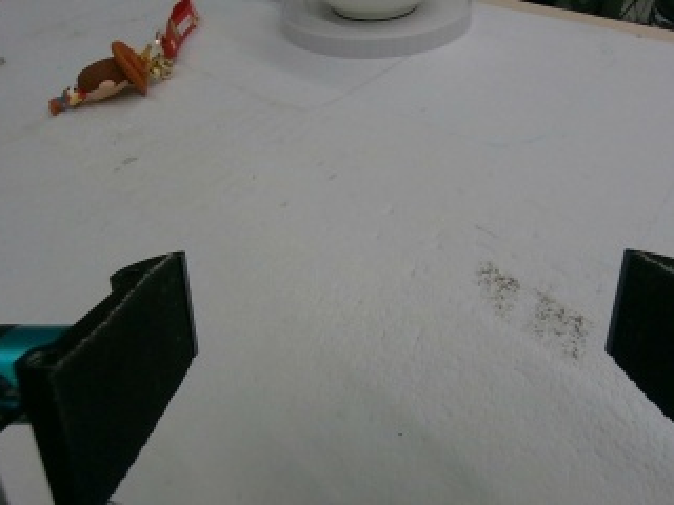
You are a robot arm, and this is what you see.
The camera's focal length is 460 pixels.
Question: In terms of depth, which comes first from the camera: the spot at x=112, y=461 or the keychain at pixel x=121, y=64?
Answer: Closer: the spot at x=112, y=461

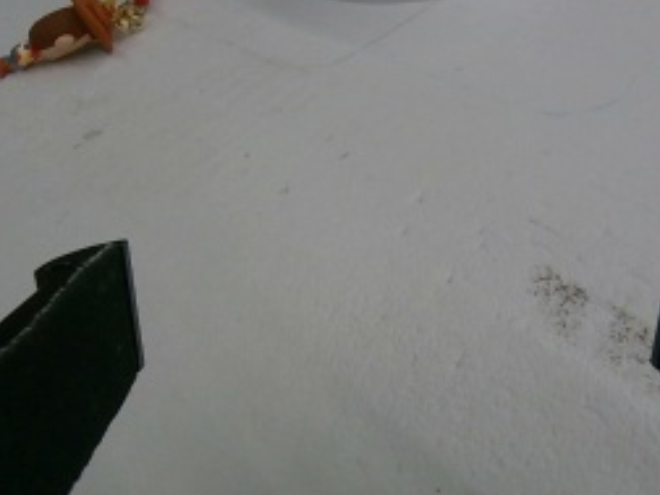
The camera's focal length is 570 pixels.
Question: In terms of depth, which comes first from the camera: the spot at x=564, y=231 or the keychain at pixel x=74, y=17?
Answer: Closer: the spot at x=564, y=231

